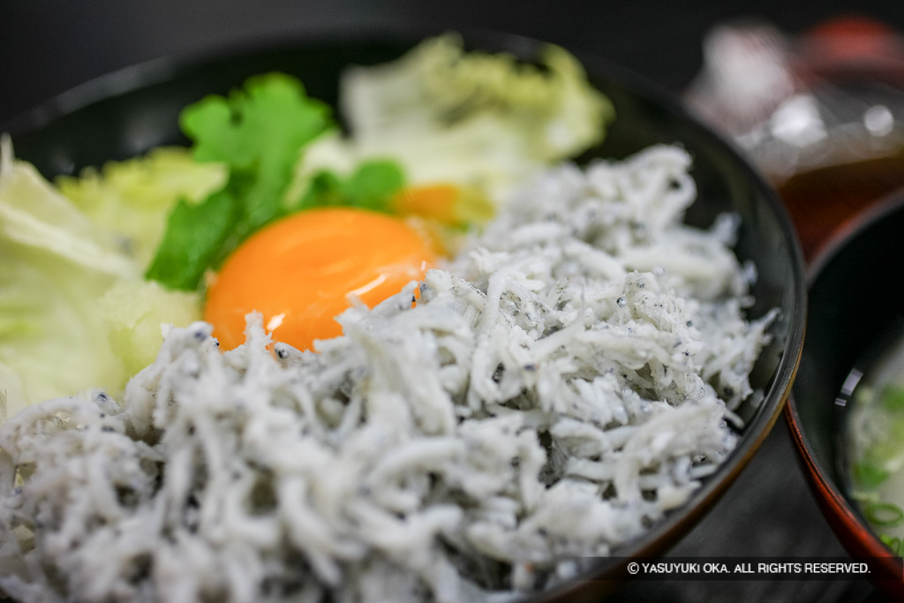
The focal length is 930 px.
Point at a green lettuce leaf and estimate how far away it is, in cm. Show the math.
Position in the image: (252, 165)
Opposite edges: (170, 287), (293, 79)
Span in the image = √((293 − 170)² + (287 − 79)²) = 242 px
Physical span ≈ 4.6 cm
Depth = focal length × physical span ÷ span in the image = 930 × 4.6 ÷ 242 = 17.7 cm
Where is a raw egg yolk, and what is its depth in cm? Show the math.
Position in the image: (312, 272)
Opposite edges: (204, 310), (423, 236)
Span in the image = √((423 − 204)² + (310 − 236)²) = 231 px
Physical span ≈ 3.8 cm
Depth = focal length × physical span ÷ span in the image = 930 × 3.8 ÷ 231 = 15.3 cm
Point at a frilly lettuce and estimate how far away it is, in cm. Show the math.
Position in the image: (471, 115)
Opposite edges: (311, 147), (612, 112)
Span in the image = √((612 − 311)² + (147 − 112)²) = 303 px
Physical span ≈ 6.8 cm
Depth = focal length × physical span ÷ span in the image = 930 × 6.8 ÷ 303 = 20.9 cm
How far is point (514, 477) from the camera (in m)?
0.119
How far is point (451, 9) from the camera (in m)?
0.282
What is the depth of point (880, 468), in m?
0.143
